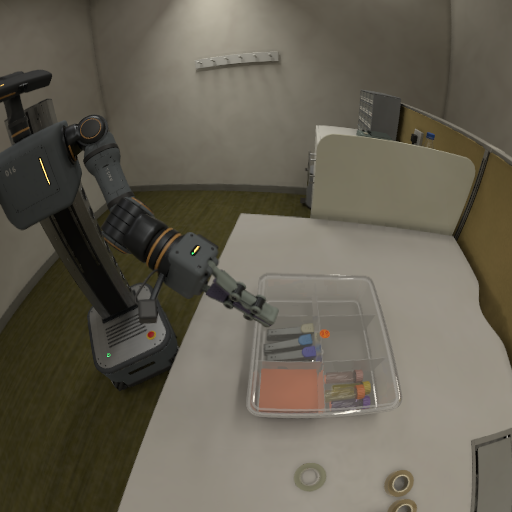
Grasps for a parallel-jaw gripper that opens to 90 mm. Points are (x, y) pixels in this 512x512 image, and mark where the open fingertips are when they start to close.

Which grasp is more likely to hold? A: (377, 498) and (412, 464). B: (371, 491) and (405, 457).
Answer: A

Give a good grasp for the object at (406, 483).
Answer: [[392, 498], [399, 463]]

